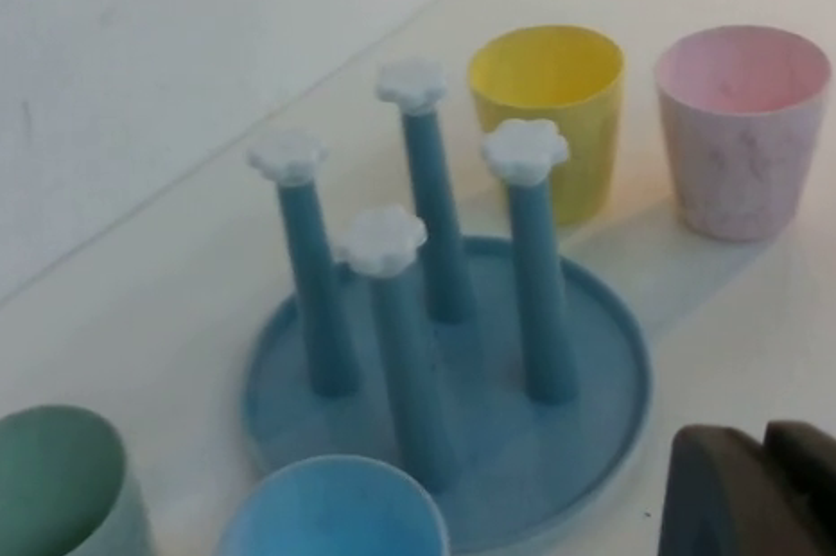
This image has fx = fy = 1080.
**Question:** Does the yellow cup at x=558, y=74 have to move left or right to be centred horizontally in the picture?
(1) left
(2) right
**Answer:** 1

**Question:** Seen from the wrist camera, is moving the pink cup at x=743, y=90 toward the yellow cup at x=558, y=74 a move to the right or to the left?
(1) left
(2) right
**Answer:** 1

